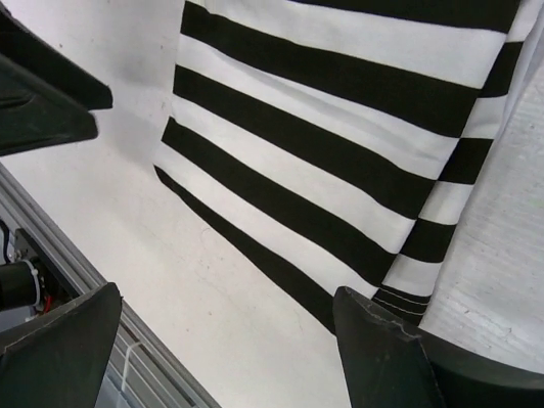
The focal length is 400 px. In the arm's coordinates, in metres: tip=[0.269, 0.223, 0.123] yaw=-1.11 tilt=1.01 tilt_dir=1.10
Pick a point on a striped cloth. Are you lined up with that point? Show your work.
Striped cloth: at (334, 125)
Going straight down, the gripper lands at: (351, 265)
Gap right in the image ≈ -0.013 m
Gap up in the image ≈ 0.075 m
Image right, in the arm's axes = (cos(yaw), sin(yaw)) = (cos(-1.11), sin(-1.11)) = (0.445, -0.896)
Image up, in the arm's axes = (-sin(yaw), cos(yaw)) = (0.896, 0.445)
Move = gap right × image right + gap up × image up = -0.013 × (0.445, -0.896) + 0.075 × (0.896, 0.445) = (0.061, 0.045) m
Goal = tip + move = (0.269, 0.223) + (0.061, 0.045) = (0.330, 0.268) m
Length of the move = √(0.061² + 0.045²) = 0.076 m
Lined up (within 0.02 m)? 0.076 ≥ 0.02, so no
